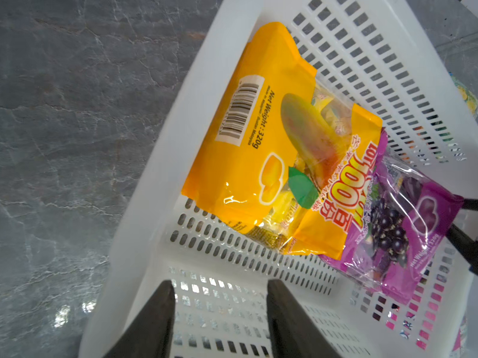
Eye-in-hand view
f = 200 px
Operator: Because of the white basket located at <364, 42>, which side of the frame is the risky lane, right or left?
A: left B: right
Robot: B
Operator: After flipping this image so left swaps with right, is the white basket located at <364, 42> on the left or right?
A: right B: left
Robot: B
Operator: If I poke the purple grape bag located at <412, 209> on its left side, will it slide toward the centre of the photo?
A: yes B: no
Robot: B
